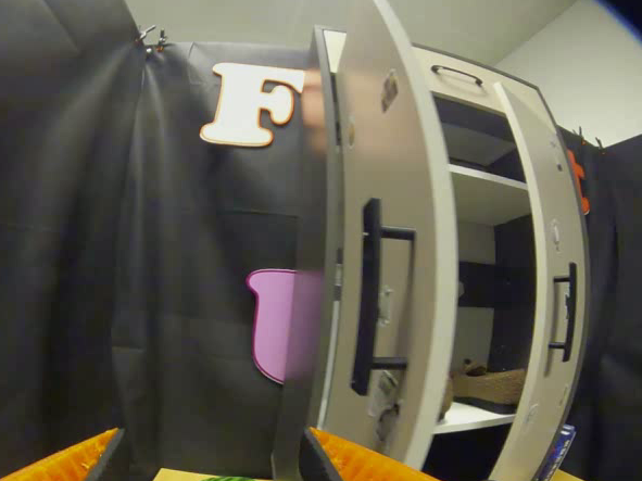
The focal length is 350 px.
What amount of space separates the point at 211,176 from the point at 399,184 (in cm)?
61.3

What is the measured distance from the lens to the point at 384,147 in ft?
1.00

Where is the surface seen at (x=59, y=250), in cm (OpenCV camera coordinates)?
(-37.7, 0.6, 40.2)

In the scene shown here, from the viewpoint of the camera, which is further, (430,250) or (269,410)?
(269,410)

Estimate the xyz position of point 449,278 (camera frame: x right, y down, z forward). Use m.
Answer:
(0.078, 0.023, 0.198)

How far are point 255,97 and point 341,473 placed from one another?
35.90 inches

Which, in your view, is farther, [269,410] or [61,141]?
[269,410]

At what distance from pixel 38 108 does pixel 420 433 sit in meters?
0.58

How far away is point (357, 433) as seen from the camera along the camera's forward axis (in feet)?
0.84

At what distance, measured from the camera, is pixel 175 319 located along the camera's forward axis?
70.7 cm

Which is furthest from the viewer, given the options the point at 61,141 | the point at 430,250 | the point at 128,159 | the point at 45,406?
the point at 128,159

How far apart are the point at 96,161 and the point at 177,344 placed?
488 mm

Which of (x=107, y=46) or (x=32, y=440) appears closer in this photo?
(x=32, y=440)

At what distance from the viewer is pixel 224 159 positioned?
2.596 feet

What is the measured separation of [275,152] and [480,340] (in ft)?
2.32

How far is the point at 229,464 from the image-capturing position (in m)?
0.68

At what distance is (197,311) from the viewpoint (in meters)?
0.72

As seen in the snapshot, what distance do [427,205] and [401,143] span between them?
0.242ft

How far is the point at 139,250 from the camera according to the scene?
676 mm

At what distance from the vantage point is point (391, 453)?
19.1 cm

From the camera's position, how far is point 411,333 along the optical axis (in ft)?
0.72

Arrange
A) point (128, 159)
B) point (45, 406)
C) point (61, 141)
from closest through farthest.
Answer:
1. point (45, 406)
2. point (61, 141)
3. point (128, 159)

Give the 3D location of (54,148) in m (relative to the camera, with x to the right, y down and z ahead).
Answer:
(-0.373, -0.174, 0.385)
